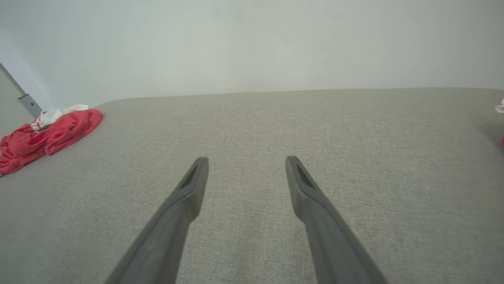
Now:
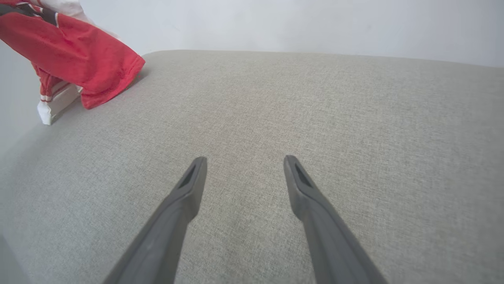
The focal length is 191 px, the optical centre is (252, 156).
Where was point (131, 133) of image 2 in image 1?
[93, 169]
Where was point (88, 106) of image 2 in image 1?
[51, 152]
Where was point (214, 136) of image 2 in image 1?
[164, 160]
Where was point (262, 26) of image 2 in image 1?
[205, 75]
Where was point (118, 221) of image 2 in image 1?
[86, 237]
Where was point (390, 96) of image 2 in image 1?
[289, 116]
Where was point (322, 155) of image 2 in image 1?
[242, 160]
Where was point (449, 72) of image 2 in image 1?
[329, 96]
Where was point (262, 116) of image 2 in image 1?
[202, 141]
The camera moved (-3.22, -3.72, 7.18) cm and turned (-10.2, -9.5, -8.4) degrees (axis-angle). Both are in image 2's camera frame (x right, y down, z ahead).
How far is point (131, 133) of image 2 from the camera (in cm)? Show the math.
In image 1: (93, 169)
Lens distortion: small
With the camera's turn undone = (93, 169) rotated by (10.2, 9.5, 8.4) degrees = (141, 116)
Disparity in y = 116 − 133 = -17 px
Pixels from centre = 116 − 156 = -40 px
Depth = (focal length × move down − pixels from centre × move ahead) ÷ disparity = (191 × (-3.72) − (-40) × 7.18) ÷ (-17) = (-710.52 − (-287.2)) ÷ (-17) = -423.32 ÷ (-17) = 24.9 cm
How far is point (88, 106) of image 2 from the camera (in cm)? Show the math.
In image 1: (51, 152)
Lens distortion: too large to triangulate
Estimated depth ≈ 33.0 cm
